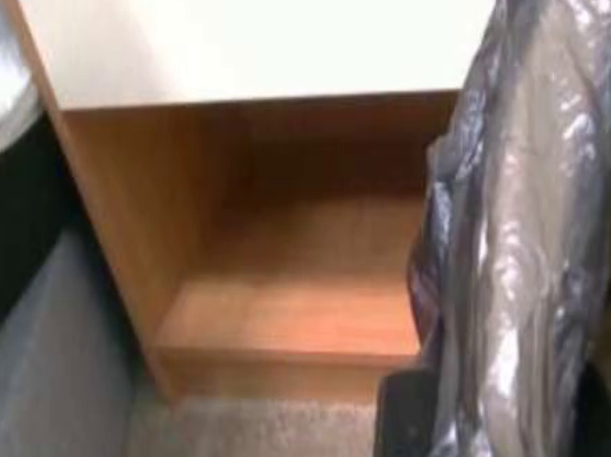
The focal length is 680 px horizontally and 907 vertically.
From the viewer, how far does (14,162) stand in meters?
0.60

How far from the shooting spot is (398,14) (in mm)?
475

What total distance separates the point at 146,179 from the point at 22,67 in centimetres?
15.8

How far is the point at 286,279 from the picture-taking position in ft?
2.54

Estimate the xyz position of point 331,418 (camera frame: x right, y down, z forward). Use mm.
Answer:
(27, 147, 710)

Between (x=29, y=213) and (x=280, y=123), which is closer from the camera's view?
(x=29, y=213)

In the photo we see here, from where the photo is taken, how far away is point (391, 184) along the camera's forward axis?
33.24 inches

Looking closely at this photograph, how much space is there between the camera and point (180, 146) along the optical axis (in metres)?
0.78

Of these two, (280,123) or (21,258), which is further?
(280,123)

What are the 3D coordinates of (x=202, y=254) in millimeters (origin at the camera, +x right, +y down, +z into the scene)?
(-113, 24, 822)

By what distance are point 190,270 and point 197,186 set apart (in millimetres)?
72

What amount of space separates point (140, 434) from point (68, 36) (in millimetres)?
319

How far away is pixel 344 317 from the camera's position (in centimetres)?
71.6

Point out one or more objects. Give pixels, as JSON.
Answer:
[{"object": "bag-covered wall", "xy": [511, 377]}]

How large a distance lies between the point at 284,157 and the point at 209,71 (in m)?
0.39

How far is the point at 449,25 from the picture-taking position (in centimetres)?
46.7

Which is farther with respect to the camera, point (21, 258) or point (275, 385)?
point (275, 385)

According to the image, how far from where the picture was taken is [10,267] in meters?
0.59
